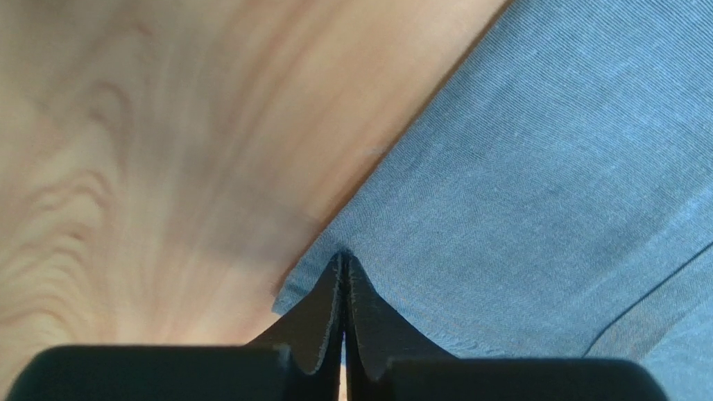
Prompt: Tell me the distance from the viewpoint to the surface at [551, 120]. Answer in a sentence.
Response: It's roughly 122 millimetres from the lens.

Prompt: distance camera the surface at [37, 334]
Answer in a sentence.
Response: It's 170 millimetres away.

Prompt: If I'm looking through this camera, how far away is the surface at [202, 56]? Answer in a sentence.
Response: I'd say 109 millimetres.

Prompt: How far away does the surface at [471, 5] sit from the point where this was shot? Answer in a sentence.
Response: It's roughly 105 millimetres from the lens.

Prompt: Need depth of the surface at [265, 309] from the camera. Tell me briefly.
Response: 166 millimetres.

